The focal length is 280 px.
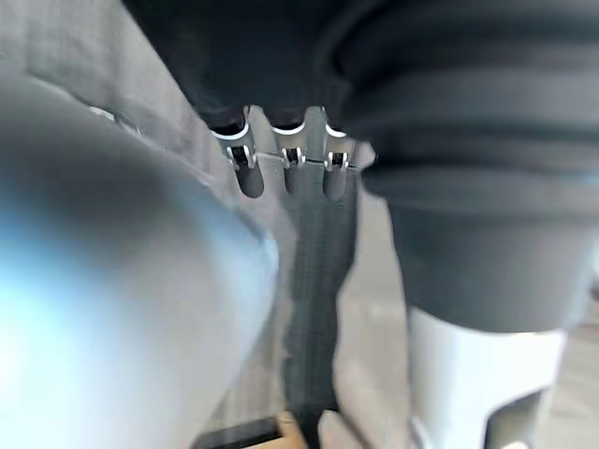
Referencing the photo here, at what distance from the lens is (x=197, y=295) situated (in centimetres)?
11.7

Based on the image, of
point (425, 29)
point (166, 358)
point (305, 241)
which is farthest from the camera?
point (305, 241)

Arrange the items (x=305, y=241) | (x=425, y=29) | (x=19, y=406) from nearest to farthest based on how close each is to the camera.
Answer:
1. (x=425, y=29)
2. (x=19, y=406)
3. (x=305, y=241)

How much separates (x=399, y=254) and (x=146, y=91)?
0.660 metres

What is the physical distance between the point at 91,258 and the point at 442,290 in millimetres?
103

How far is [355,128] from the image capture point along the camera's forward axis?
6.2 centimetres

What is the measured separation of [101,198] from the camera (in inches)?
3.94

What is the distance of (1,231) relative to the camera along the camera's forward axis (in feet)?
0.257

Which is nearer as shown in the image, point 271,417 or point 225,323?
point 225,323

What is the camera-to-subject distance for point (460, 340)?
0.208ft

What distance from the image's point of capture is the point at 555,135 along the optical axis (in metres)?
0.045

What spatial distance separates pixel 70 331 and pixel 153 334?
0.075 feet

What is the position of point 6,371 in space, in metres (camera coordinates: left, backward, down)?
(0.076, -0.070, 0.035)

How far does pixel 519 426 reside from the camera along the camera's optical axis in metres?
0.064

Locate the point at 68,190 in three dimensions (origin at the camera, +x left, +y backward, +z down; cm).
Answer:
(7.9, -9.4, -1.4)

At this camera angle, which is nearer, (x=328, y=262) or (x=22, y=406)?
(x=22, y=406)

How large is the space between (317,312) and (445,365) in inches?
28.35

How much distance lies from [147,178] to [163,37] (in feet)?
0.215

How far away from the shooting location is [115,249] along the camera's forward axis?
0.315ft

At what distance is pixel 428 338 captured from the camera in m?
0.069

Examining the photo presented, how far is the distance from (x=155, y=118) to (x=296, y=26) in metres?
0.628

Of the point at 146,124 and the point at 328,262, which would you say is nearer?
the point at 146,124

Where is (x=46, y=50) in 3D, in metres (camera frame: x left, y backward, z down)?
(0.453, -0.483, -0.318)
